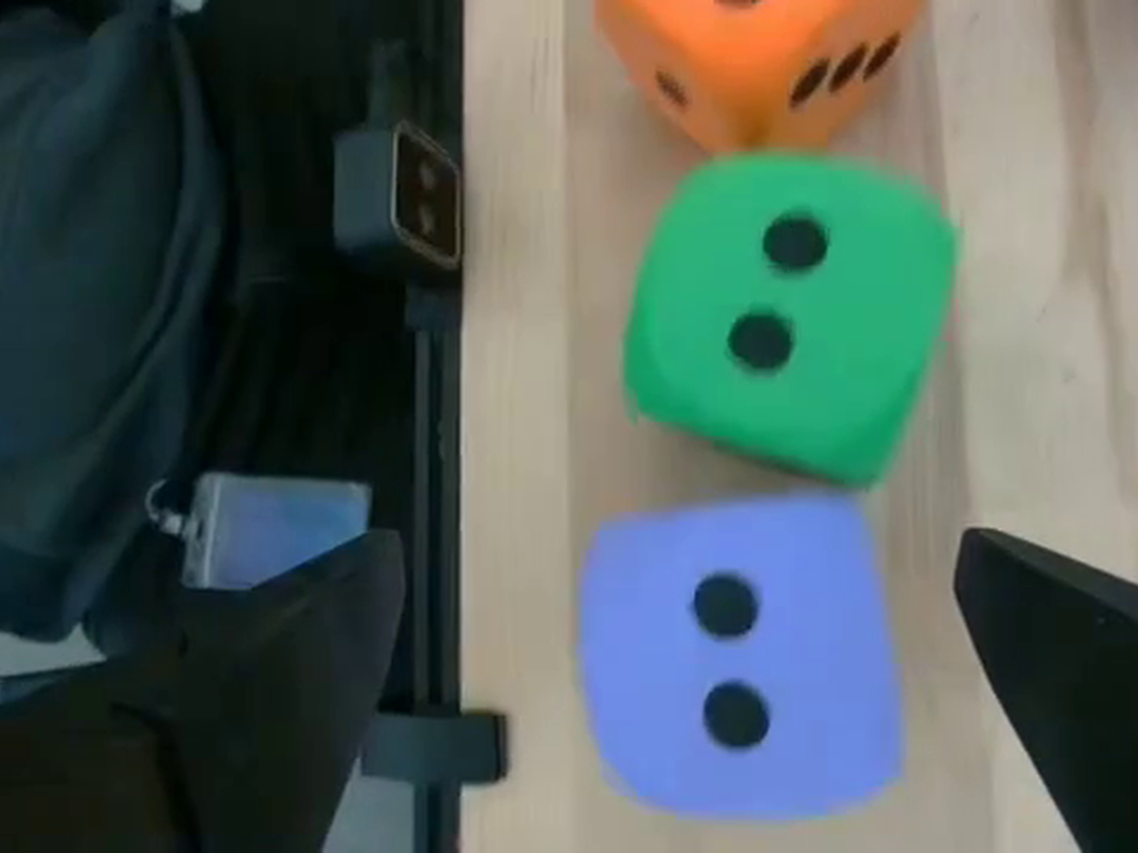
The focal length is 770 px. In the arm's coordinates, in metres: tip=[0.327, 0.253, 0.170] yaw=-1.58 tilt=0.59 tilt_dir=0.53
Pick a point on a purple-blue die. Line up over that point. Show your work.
Purple-blue die: at (738, 652)
Spot straight below the gripper: (758, 550)
Error right in the image ~ -0.005 m
Error up in the image ~ -0.024 m
Image right, in the arm's axes = (cos(yaw), sin(yaw)) = (cos(-1.58), sin(-1.58)) = (-0.009, -1.000)
Image up, in the arm's axes = (-sin(yaw), cos(yaw)) = (1.000, -0.009)
Move = error right * image right + error up * image up = -0.005 * (-0.009, -1.000) + (-0.024) * (1.000, -0.009) = (-0.024, 0.005) m
Target = tip + move = (0.327, 0.253) + (-0.024, 0.005) = (0.303, 0.258) m
Length of the move = sqrt((-0.024)**2 + 0.005**2) = 0.025 m
Lined up already (within 0.02 m)? 0.025 >= 0.02, so no
